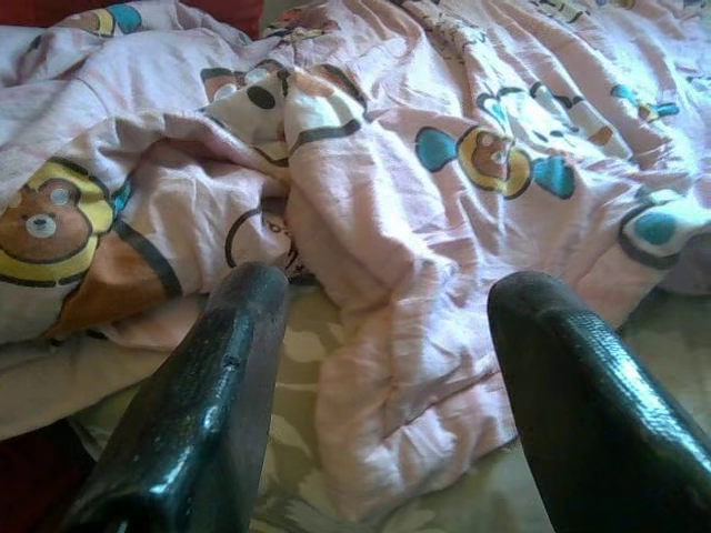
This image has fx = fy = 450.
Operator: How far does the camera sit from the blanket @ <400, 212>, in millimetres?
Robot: Estimated at 324 millimetres.
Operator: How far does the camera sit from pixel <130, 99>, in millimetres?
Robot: Estimated at 357 millimetres.
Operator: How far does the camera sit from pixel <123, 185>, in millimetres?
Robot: Estimated at 285 millimetres.
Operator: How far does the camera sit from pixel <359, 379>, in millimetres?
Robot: Estimated at 273 millimetres.
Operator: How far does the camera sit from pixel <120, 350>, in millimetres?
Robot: Estimated at 297 millimetres.
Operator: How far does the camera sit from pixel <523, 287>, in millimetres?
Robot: Estimated at 91 millimetres.
